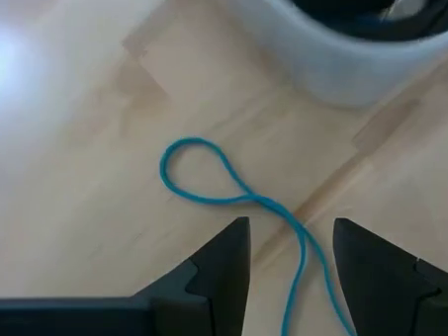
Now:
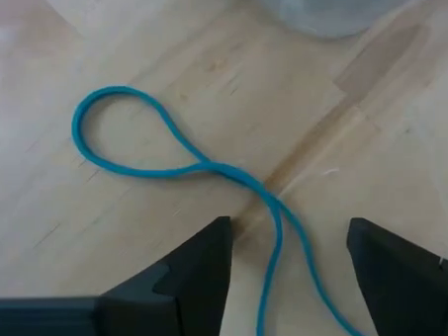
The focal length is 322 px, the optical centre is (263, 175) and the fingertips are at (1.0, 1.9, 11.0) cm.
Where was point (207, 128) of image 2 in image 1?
[254, 170]
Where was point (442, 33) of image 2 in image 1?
[436, 105]
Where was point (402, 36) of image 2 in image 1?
[404, 107]
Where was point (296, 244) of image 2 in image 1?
[317, 265]
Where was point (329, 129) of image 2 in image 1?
[346, 175]
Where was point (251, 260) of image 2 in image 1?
[281, 275]
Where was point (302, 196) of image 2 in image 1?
[323, 226]
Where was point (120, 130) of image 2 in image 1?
[192, 168]
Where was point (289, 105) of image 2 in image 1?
[315, 156]
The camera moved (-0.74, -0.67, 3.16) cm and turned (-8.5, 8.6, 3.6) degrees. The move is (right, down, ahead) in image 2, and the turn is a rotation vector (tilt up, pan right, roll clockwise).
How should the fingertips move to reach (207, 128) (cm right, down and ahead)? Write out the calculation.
Match in image 1: (254, 170)
Lens distortion: small
With the camera's turn undone = (254, 170) rotated by (8.5, -8.6, -3.6) degrees = (203, 123)
Disparity in y = 123 - 128 = -5 px, too small to triangulate
Estimated depth ≈ 10.0 cm
Right of the camera = (x - centre x) * depth / focal length = (207 - 263) * 10.0 / 322 = -1.7 cm
Down from the camera = (y - centre y) * depth / focal length = (128 - 175) * 10.0 / 322 = -1.5 cm
From the fingertips = (right, down, depth) - fingertips = (-1.7, -1.5, 10.0) - (1.0, 1.9, 11.0) = (-2.7, -3.4, -1.0) cm
Between the fingers? no
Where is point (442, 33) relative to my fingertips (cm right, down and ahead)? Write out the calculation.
Match in image 1: (436, 105)
Lens distortion: small
With the camera's turn undone = (436, 105) rotated by (8.5, -8.6, -3.6) degrees = (378, 50)
Disparity in x = 378 - 442 = -64 px
Pixels from centre = 378 - 263 = 115 px
Depth = (focal length * move right - pixels from centre * move ahead) / disparity = (322 * (-0.74) - 115 * 3.16) / (-64) = (-238.28 - 363.4) / (-64) = -601.68 / (-64) = 9.4 cm
Right of the camera = (x - centre x) * depth / focal length = (442 - 263) * 9.4 / 322 = 5.2 cm
Down from the camera = (y - centre y) * depth / focal length = (33 - 175) * 9.4 / 322 = -4.1 cm
From the fingertips = (right, down, depth) - fingertips = (5.2, -4.1, 9.4) - (1.0, 1.9, 11.0) = (4.2, -6.0, -1.6) cm
Between the fingers? no
